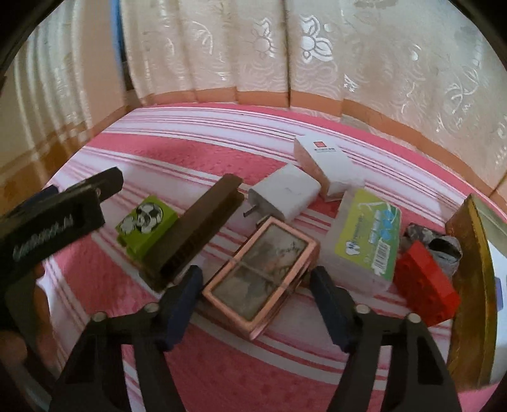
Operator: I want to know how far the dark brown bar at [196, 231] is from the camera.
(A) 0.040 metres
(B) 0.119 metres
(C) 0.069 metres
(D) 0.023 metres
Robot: B
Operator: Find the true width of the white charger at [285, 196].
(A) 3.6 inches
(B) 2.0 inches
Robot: B
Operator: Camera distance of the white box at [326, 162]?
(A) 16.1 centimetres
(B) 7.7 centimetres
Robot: A
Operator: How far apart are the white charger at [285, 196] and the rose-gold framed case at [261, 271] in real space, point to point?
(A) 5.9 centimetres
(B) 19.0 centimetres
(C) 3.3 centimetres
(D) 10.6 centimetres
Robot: A
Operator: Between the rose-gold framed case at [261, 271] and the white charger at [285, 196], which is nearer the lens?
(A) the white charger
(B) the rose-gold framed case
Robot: B
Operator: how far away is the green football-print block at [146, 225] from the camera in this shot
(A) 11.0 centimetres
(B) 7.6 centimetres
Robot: A
